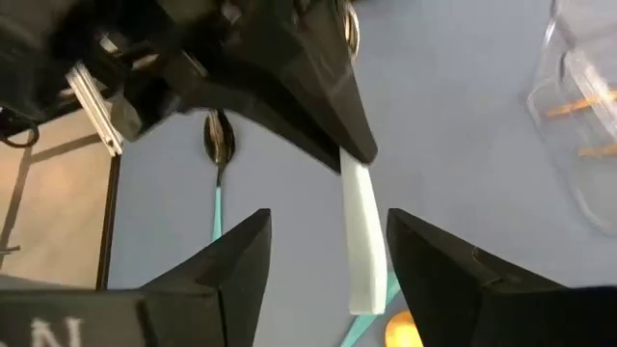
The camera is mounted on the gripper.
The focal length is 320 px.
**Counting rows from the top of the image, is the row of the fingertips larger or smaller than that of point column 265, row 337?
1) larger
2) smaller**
2

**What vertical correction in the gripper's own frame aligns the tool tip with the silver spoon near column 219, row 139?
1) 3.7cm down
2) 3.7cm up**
1

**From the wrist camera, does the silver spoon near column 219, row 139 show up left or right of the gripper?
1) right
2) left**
2

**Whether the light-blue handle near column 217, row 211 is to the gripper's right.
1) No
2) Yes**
1

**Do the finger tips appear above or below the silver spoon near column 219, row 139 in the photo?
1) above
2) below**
2

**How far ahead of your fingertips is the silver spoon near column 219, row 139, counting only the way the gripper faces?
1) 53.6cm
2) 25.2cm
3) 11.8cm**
2

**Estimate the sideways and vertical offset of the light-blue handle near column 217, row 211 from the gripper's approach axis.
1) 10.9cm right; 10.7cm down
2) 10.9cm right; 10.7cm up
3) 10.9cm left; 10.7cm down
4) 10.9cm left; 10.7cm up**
3

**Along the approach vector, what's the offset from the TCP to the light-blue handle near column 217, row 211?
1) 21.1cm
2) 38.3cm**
1

